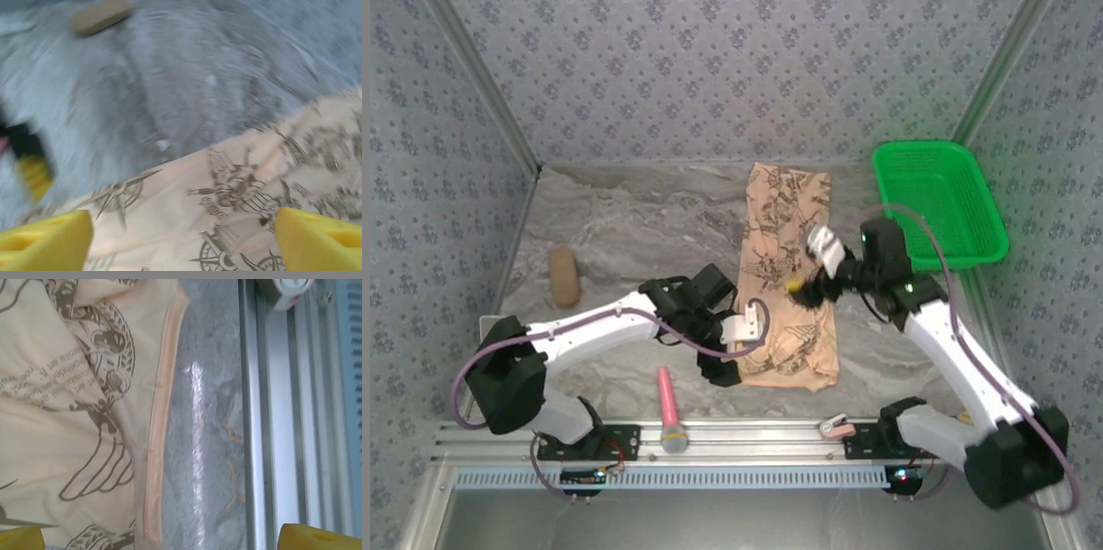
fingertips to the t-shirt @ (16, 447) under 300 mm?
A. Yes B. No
A
